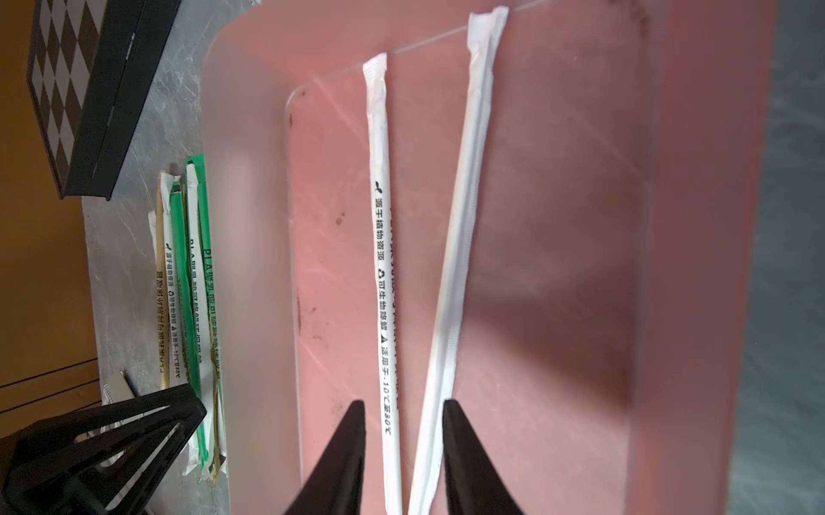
For the jaws to point directly at the black-and-grey chequered board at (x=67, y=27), the camera frame direction is up.
With the gripper as reference, the black-and-grey chequered board sits to the left.
Ignoring sideways offset, the black-and-grey chequered board is ahead of the fingertips along the gripper's pointing direction by 23.7 cm.
